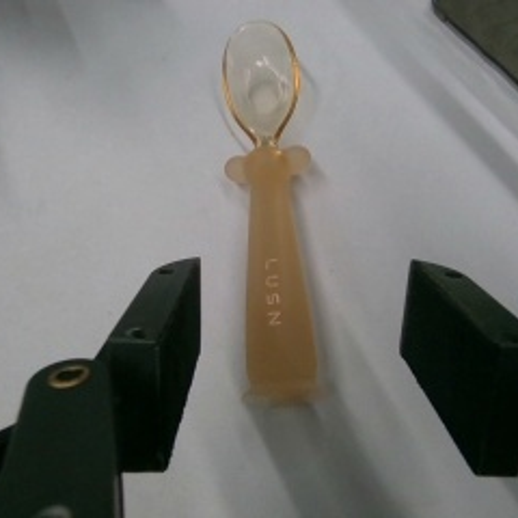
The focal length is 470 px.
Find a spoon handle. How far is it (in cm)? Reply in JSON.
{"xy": [281, 322], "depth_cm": 11.8}
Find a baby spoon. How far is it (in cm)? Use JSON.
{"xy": [262, 74], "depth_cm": 17.5}
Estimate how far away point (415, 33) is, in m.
0.18
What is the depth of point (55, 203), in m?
0.16
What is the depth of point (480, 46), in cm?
16.8
